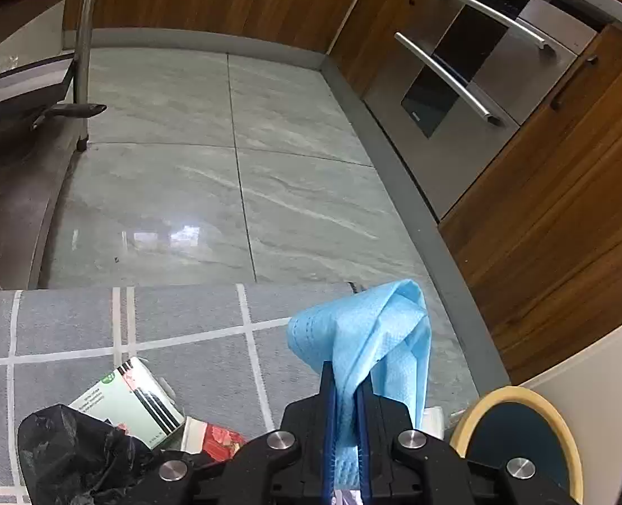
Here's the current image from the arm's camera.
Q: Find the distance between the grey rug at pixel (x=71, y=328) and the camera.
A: The grey rug at pixel (x=71, y=328) appears at a camera distance of 10 inches.
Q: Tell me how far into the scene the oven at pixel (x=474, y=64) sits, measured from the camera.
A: The depth of the oven at pixel (x=474, y=64) is 26 inches.
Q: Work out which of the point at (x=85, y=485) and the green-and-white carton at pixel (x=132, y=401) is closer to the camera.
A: Of the green-and-white carton at pixel (x=132, y=401) and the point at (x=85, y=485), the one nearer the lens is the point at (x=85, y=485).
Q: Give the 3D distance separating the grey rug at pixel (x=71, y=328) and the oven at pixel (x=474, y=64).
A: As the crow flies, the grey rug at pixel (x=71, y=328) to the oven at pixel (x=474, y=64) is 35 inches.
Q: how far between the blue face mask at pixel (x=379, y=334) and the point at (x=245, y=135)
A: The straight-line distance between the blue face mask at pixel (x=379, y=334) and the point at (x=245, y=135) is 37 inches.
